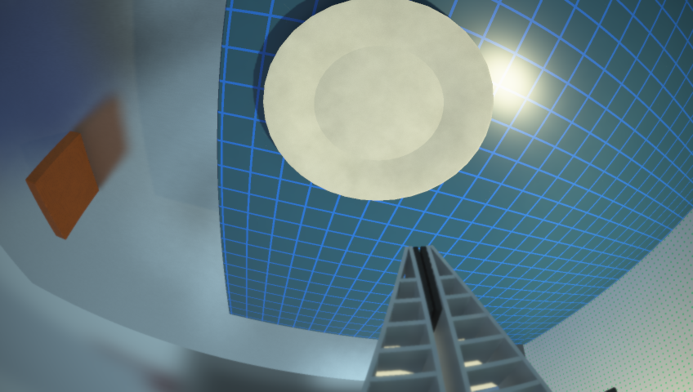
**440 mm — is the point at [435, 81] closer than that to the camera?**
Yep

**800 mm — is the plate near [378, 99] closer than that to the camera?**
Yep

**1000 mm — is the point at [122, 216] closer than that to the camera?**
Nope

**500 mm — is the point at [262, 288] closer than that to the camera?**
Nope

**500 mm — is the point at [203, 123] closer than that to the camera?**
Nope

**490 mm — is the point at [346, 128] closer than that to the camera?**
Yep

